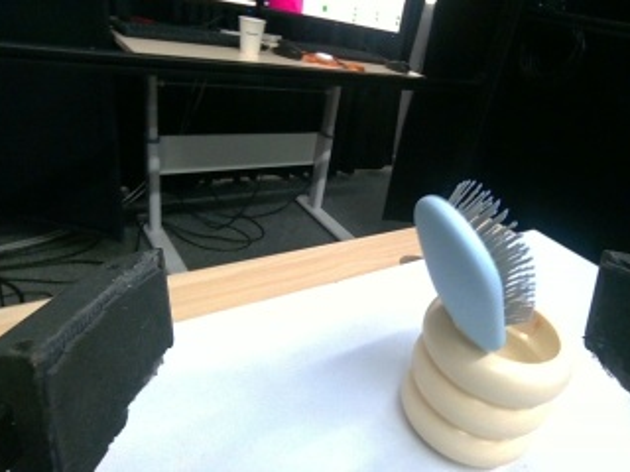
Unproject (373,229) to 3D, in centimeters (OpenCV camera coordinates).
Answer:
(27.6, -3.2, 200.3)

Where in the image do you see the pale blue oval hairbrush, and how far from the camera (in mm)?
(469, 270), 204 mm

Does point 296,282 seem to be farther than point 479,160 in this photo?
No

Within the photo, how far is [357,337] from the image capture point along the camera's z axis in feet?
1.315

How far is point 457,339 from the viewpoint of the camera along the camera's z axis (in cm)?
27.2

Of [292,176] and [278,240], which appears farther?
[292,176]

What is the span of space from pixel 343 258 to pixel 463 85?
3.660 ft

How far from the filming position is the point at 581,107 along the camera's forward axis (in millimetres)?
1275

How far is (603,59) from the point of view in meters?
1.210

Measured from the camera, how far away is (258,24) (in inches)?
48.50

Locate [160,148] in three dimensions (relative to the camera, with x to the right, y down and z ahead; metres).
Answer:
(-0.555, -0.317, 1.578)

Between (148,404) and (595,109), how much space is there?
4.707ft

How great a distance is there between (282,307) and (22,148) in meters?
1.220

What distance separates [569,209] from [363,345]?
4.103 feet

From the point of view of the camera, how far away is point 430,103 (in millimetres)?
1551

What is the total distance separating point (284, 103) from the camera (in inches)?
72.22

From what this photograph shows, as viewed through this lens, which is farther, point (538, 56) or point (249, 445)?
point (538, 56)

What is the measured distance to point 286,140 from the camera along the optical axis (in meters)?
1.816
